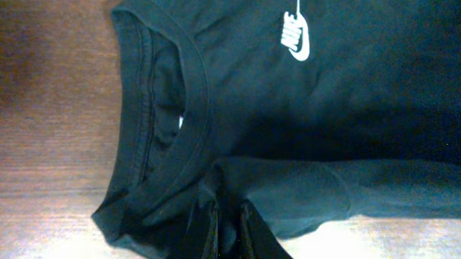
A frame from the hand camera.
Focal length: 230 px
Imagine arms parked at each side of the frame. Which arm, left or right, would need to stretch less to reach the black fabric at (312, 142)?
right
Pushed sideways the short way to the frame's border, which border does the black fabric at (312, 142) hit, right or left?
right
